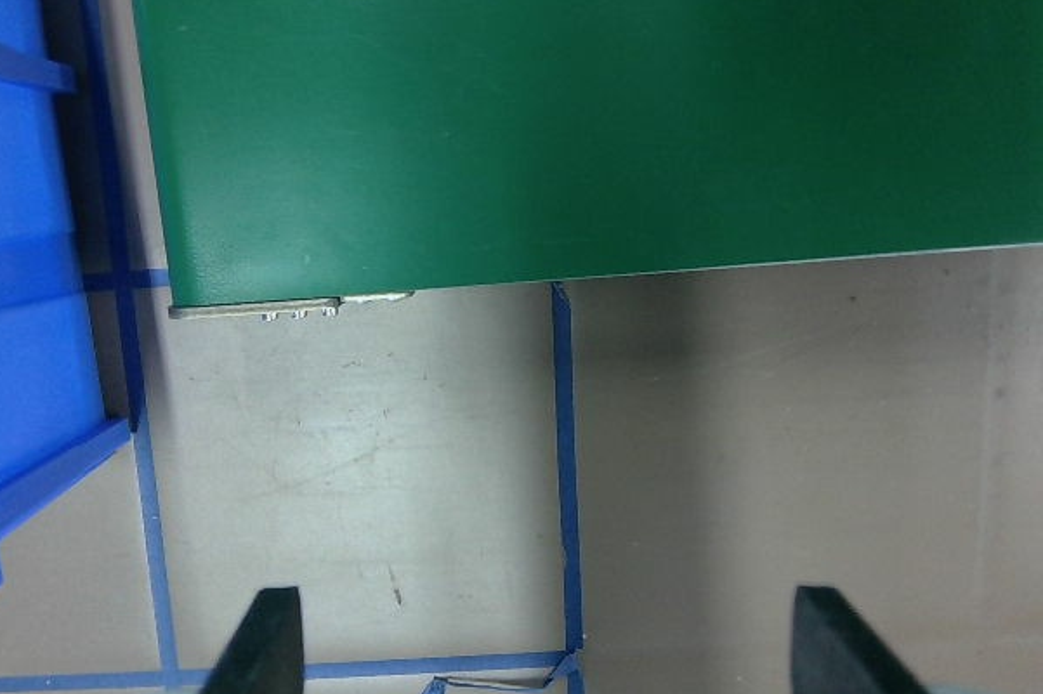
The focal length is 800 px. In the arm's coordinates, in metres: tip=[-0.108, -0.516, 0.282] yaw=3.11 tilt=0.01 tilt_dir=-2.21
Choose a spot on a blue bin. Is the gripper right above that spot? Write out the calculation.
Blue bin: at (23, 427)
Going straight down, the gripper lands at: (515, 362)
Offset right in the picture ≈ -0.229 m
Offset up in the picture ≈ -0.011 m
Picture right, in the arm's axes = (cos(yaw), sin(yaw)) = (cos(3.11), sin(3.11)) = (-1.000, 0.032)
Picture up, in the arm's axes = (-sin(yaw), cos(yaw)) = (-0.032, -1.000)
Move = offset right × picture right + offset up × picture up = -0.229 × (-1.000, 0.032) + (-0.011) × (-0.032, -1.000) = (0.229, 0.004) m
New position = tip + move = (-0.108, -0.516) + (0.229, 0.004) = (0.121, -0.512) m
Distance to move = √(0.229² + 0.004²) = 0.229 m
Lined up (within 0.02 m)? 0.229 ≥ 0.02, so no
